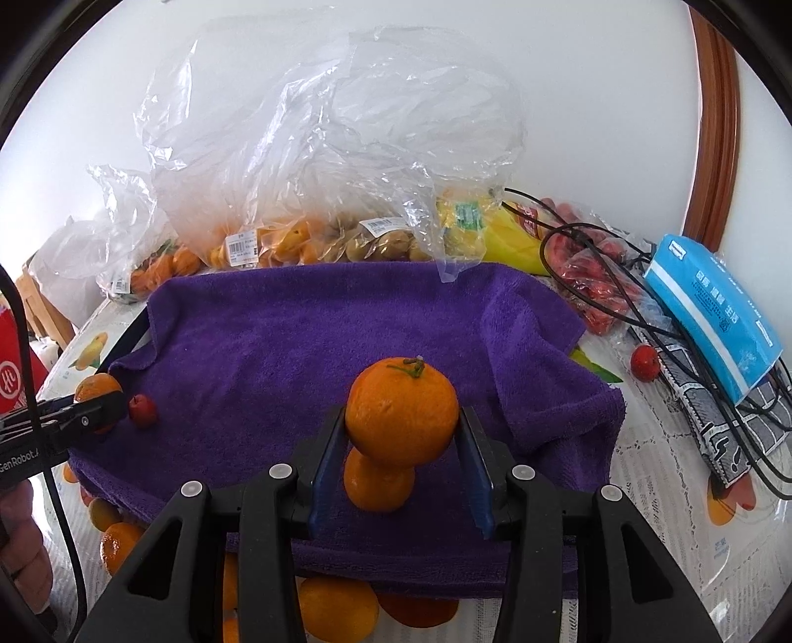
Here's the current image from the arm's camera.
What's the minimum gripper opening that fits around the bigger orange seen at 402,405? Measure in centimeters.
I'd estimate 4.0 cm.

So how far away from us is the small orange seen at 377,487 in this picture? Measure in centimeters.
11.2 cm or so.

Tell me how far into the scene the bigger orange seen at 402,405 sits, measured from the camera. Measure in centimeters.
Estimated at 9.7 cm.

